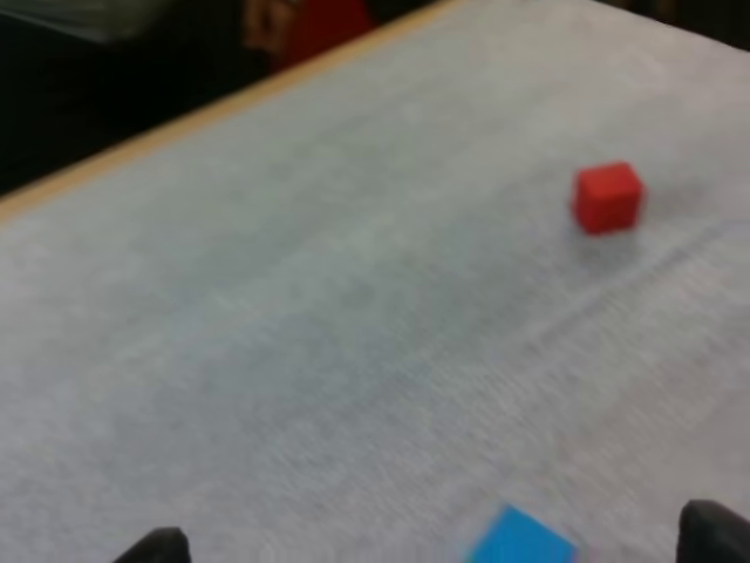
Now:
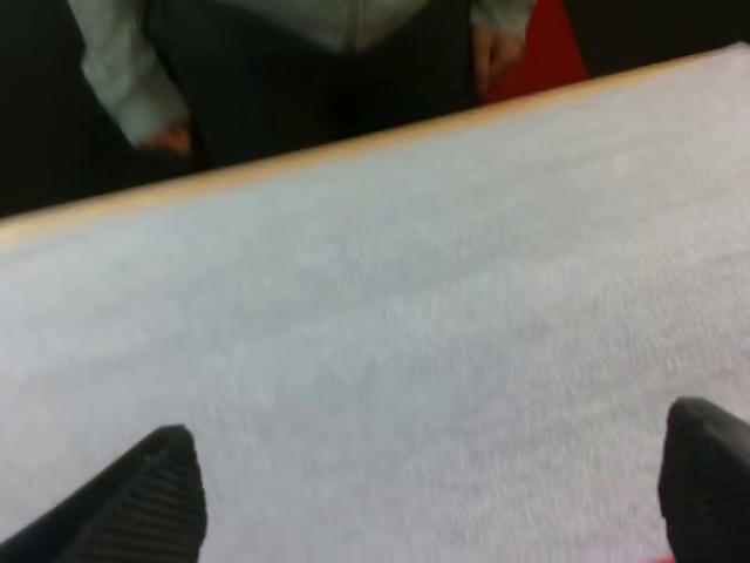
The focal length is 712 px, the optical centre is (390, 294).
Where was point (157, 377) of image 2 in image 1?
out of view
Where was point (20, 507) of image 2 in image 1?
out of view
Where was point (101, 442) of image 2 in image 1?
out of view
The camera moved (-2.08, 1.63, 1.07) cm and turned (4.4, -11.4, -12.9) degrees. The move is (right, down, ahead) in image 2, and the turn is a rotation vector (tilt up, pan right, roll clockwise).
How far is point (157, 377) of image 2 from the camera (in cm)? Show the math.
In image 1: out of view, so can't triangulate
Depth by eye ≈ 39.4 cm
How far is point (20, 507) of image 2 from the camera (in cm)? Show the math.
In image 1: out of view, so can't triangulate
Depth by eye ≈ 35.1 cm
